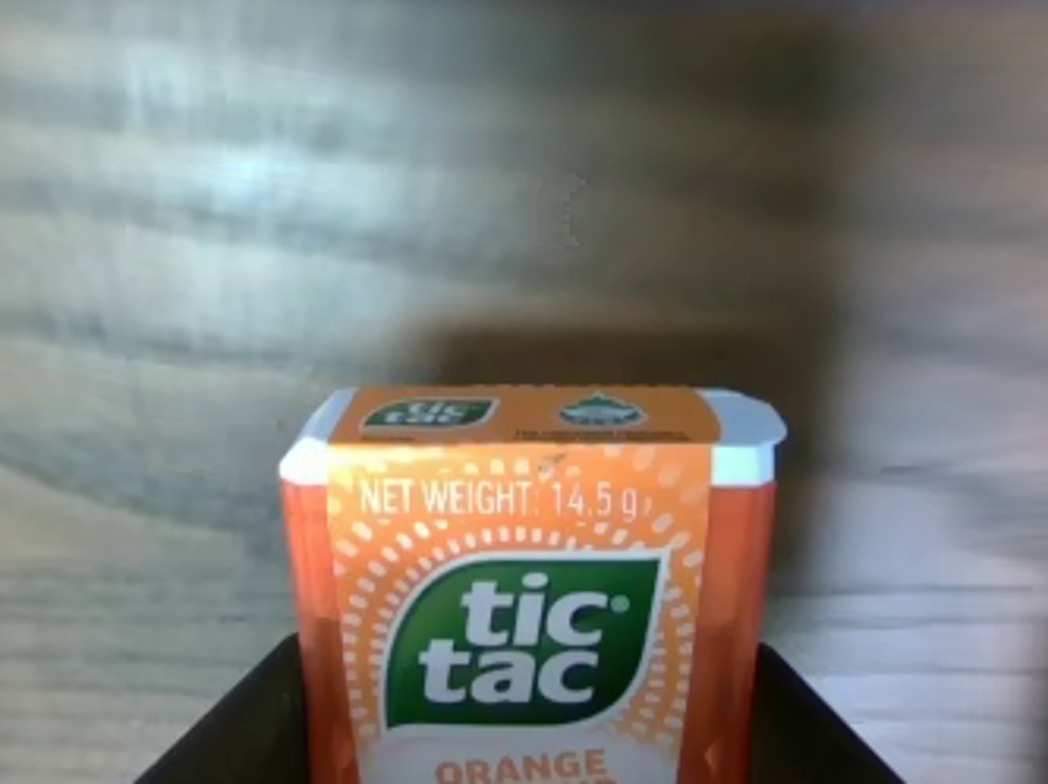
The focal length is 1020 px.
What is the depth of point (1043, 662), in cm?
11.8
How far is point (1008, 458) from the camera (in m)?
0.113
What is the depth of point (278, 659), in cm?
9.1
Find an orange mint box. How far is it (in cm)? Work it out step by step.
Location: (524, 521)
Edge pixels: (303, 640), (756, 640)
Apparent size = 756 - 303 = 453 px
Actual size: about 3.5 cm
Depth = focal length * actual size / apparent size = 1020 * 3.5 / 453 = 7.9 cm
